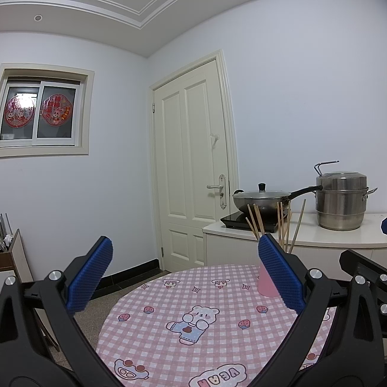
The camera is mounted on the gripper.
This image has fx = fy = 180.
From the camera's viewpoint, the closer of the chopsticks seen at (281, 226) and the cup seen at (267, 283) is the cup.
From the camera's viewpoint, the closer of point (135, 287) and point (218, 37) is point (218, 37).
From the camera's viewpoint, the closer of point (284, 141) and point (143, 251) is point (284, 141).
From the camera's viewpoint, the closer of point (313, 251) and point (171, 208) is point (313, 251).
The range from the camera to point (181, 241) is 1711 mm.
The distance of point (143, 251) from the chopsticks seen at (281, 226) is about 1671 mm.
